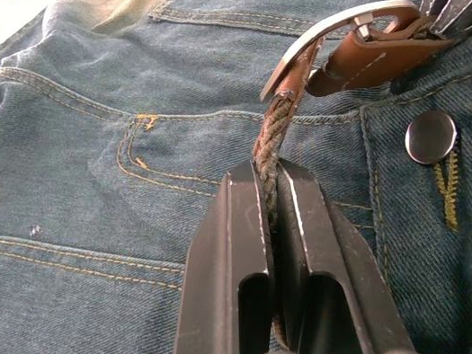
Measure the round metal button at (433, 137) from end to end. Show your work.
Real size ≈ 1.3 cm
Opposite edges: (405, 137), (456, 137)
Size in pixels = 456 - 405 = 51 px
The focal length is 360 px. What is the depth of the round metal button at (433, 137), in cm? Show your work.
Distance from the camera = focal length · real size / size in pixels = 360 · 1.3 / 51 = 9.2 cm
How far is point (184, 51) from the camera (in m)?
0.208
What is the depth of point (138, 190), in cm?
15.7
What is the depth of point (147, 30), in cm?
25.1
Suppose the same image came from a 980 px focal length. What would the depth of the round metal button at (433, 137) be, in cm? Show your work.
Distance from the camera = focal length · real size / size in pixels = 980 · 1.3 / 51 = 25.0 cm
